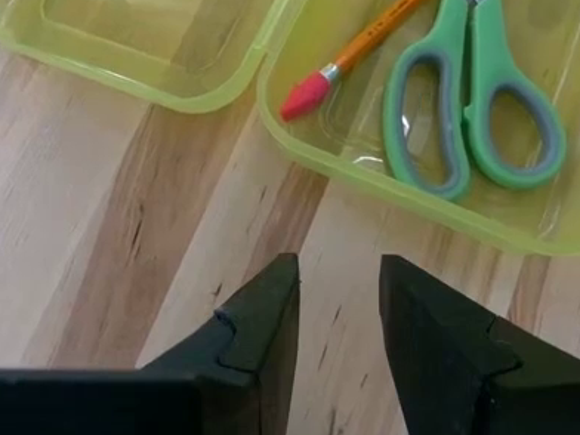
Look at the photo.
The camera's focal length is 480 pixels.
Tell me how much farther the gripper must advance to line up with the orange pencil seen at (308, 93). Approximately 114 millimeters.
does the gripper's pointing line pass within 10 millimeters of the orange pencil seen at (308, 93) No.
